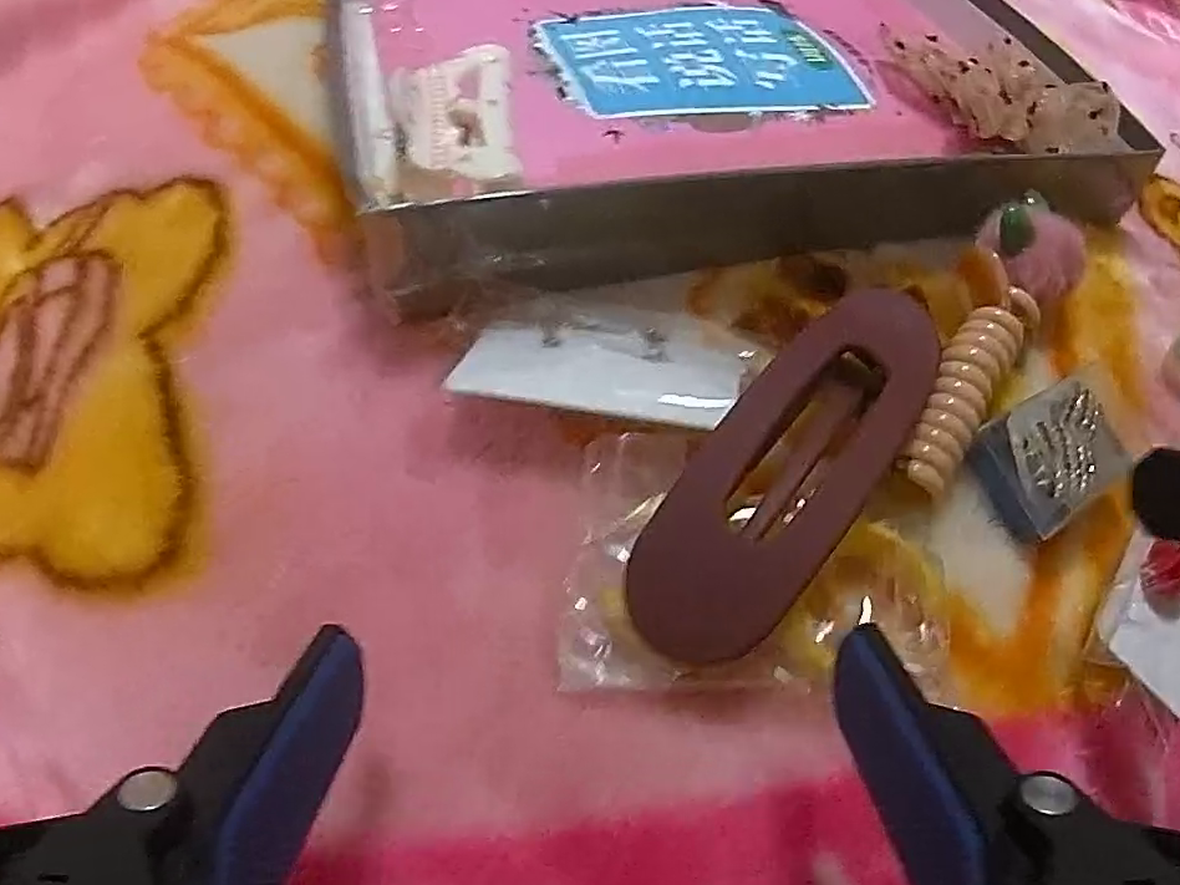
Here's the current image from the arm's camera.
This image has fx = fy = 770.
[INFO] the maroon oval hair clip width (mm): 33
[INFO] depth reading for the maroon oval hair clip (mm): 142
